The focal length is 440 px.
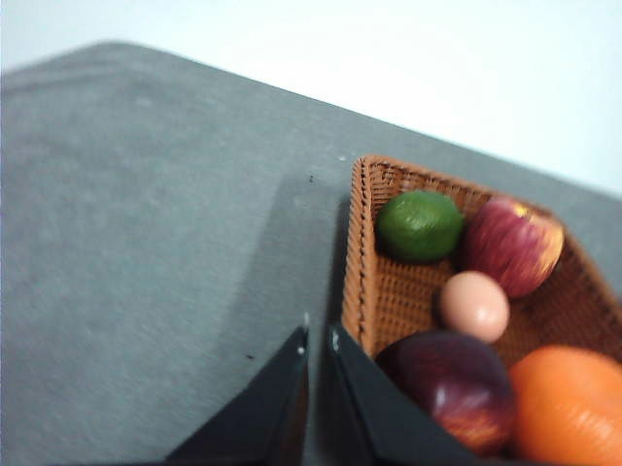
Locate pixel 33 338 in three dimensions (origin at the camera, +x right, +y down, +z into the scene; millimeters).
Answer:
(-150, 55, 230)

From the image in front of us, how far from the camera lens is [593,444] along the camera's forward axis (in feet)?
0.65

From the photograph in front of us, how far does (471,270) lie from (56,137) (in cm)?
37.7

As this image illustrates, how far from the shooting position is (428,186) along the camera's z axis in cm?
40.8

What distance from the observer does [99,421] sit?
0.673 ft

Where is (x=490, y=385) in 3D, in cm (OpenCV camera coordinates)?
(7.5, 7.0, 20.1)

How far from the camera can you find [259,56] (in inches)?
26.76

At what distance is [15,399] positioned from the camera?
20.2 centimetres

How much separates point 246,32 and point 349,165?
0.959 ft

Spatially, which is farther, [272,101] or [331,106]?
[331,106]

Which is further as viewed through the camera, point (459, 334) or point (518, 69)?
point (518, 69)

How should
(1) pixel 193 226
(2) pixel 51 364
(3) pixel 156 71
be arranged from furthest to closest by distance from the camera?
(3) pixel 156 71 → (1) pixel 193 226 → (2) pixel 51 364

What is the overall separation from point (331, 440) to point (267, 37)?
59.6cm

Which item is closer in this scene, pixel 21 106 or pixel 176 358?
pixel 176 358

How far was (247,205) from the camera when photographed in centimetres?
39.3

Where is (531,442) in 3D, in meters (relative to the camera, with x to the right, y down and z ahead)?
(0.100, 0.101, 0.213)

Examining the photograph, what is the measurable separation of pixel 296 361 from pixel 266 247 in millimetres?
253

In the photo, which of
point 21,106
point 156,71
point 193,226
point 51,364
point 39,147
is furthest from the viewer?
point 156,71

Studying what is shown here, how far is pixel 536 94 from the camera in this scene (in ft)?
2.18

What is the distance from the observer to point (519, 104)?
2.220 feet

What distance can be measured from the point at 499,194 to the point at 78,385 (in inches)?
14.17

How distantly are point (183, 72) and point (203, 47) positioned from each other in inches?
2.91

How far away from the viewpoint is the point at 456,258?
15.09 inches
